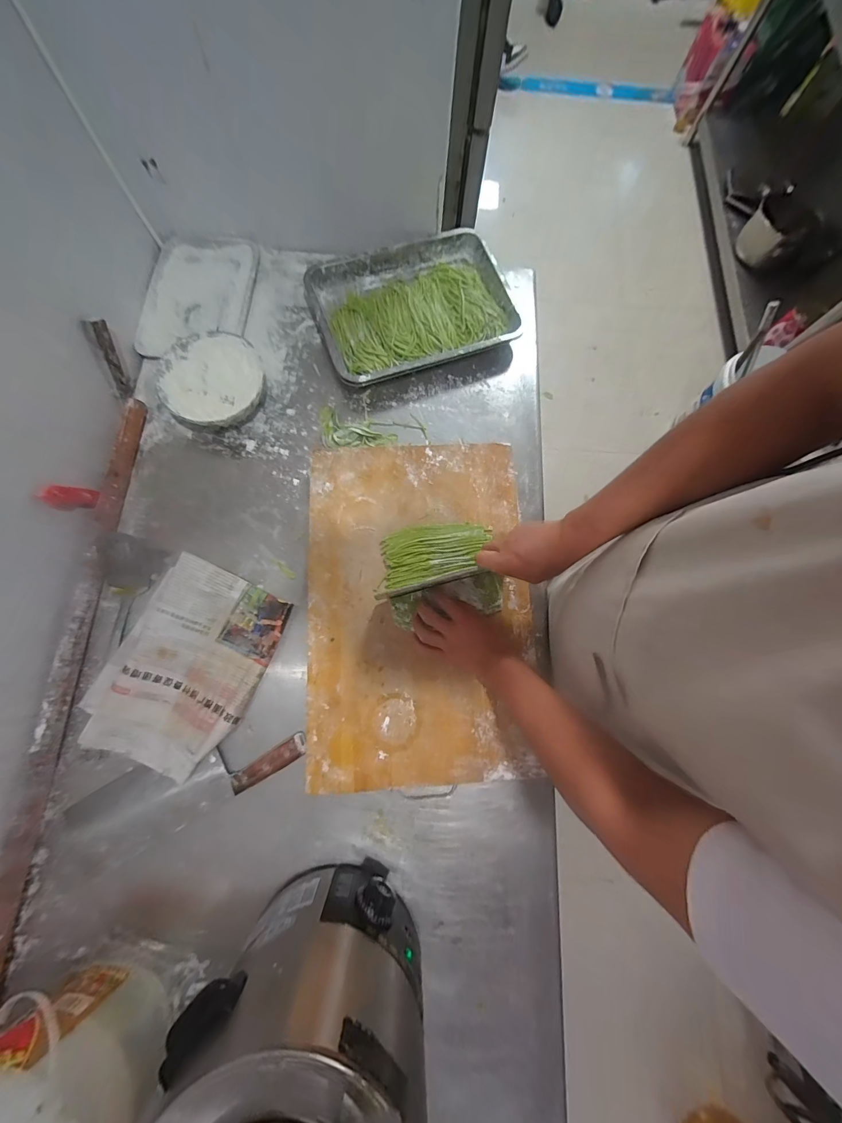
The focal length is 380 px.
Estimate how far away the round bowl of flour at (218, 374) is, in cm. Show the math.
Opposite edges: (156, 381), (265, 381)
Real size ≈ 19.9 cm
Size in pixels = 265 - 156 = 109 px
Depth = focal length * real size / size in pixels = 380 * 19.9 / 109 = 69.4 cm
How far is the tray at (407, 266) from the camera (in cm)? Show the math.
Opposite edges: (318, 332), (502, 277)
Real size ≈ 38.7 cm
Size in pixels = sqrt((502 - 318)^2 + (332 - 277)^2) = 192 px
Depth = focal length * real size / size in pixels = 380 * 38.7 / 192 = 76.6 cm
